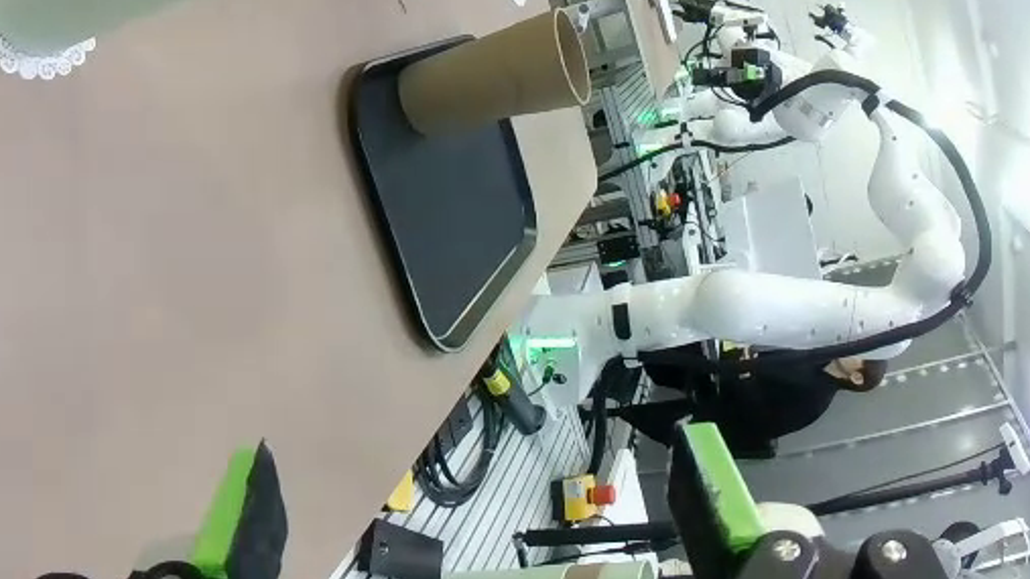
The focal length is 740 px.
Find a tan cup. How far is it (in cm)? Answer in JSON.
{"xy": [521, 70], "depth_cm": 59.7}
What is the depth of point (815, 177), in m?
5.110
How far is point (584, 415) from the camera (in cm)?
136.1
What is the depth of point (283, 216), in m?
0.481
